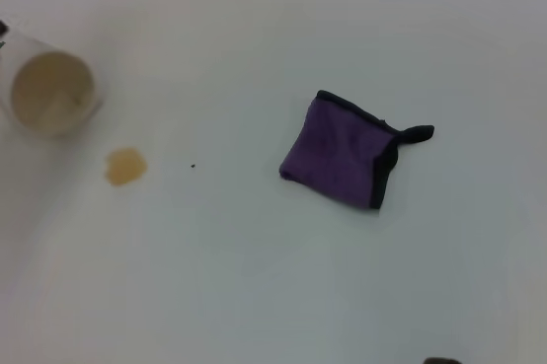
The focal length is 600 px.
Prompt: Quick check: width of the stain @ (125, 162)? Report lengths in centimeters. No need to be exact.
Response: 4 centimeters

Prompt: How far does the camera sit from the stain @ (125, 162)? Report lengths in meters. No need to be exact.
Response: 0.60 meters

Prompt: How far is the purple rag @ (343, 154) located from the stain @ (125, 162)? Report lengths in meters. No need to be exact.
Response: 0.22 meters

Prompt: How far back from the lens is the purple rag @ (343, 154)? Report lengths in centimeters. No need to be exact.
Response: 60 centimeters

